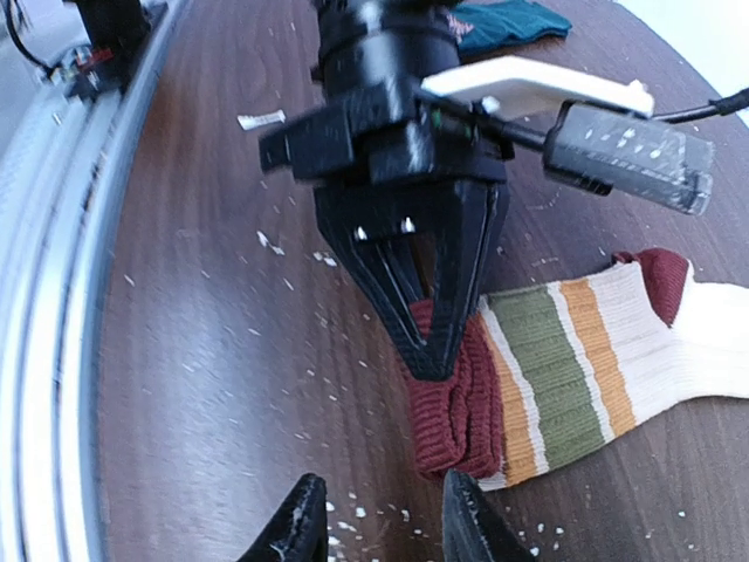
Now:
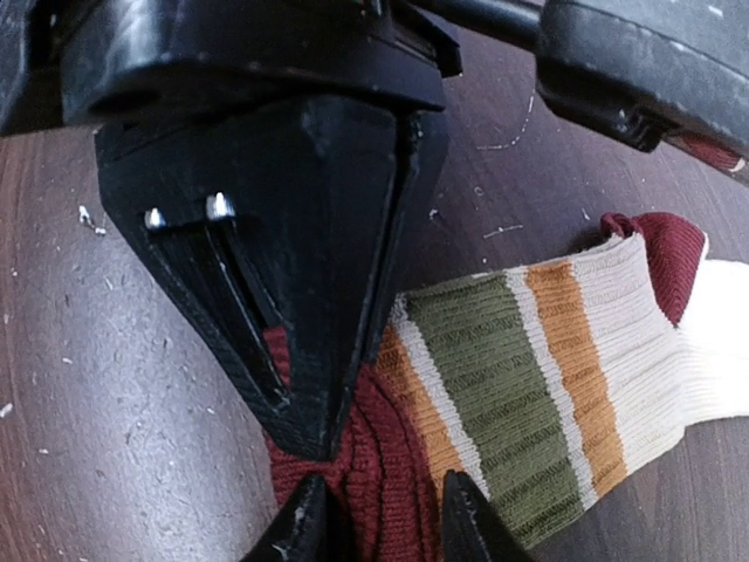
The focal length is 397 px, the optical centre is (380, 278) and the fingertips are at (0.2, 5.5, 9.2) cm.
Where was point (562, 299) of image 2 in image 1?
[583, 301]
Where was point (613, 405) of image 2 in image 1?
[622, 374]
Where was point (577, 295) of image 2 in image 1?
[593, 299]
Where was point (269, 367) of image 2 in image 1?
[412, 324]
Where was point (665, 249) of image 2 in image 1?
[658, 273]
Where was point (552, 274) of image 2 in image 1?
[576, 286]
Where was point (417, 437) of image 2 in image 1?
[497, 372]
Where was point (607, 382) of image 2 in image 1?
[617, 358]
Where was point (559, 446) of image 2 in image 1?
[585, 394]
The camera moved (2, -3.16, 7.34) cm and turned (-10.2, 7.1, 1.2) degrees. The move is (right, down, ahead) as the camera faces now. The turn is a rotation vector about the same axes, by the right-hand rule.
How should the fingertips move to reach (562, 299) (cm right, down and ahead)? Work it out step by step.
In image 1: (583, 301)
Lens distortion: large, but it mostly cancels out here
Without the rotation = (583, 301) rotated by (10.2, -7.1, -1.2) degrees = (525, 227)
Disparity in y = 227 - 299 = -72 px
Pixels from centre = 227 - 278 = -51 px
Depth = (focal length * move down - pixels from centre * move ahead) / disparity = (397 * (-3.16) - (-51) * 7.34) / (-72) = (-1254.52 - (-374.34)) / (-72) = -880.18 / (-72) = 12.2 cm
Right of the camera ~ 6.0 cm
Down from the camera ~ 0.7 cm
From the fingertips = (right, down, depth) - fingertips = (6.0, 0.7, 12.2) - (0.2, 5.5, 9.2) = (5.8, -4.8, 3.0) cm
Between the fingers? no
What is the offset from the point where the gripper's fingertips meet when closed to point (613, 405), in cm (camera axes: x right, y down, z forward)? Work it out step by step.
In image 1: (622, 374)
Lens distortion: large, but it mostly cancels out here
Without the rotation = (622, 374) rotated by (10.2, -7.1, -1.2) degrees = (555, 294)
Disparity in y = 294 - 405 = -111 px
Pixels from centre = 294 - 278 = 16 px
Depth = (focal length * move down - pixels from centre * move ahead) / disparity = (397 * (-3.16) - 16 * 7.34) / (-111) = (-1254.52 - 117.44) / (-111) = -1371.96 / (-111) = 12.4 cm
Right of the camera ~ 8.7 cm
Down from the camera ~ 4.7 cm
From the fingertips = (right, down, depth) - fingertips = (8.7, 4.7, 12.4) - (0.2, 5.5, 9.2) = (8.5, -0.8, 3.2) cm
Between the fingers? no
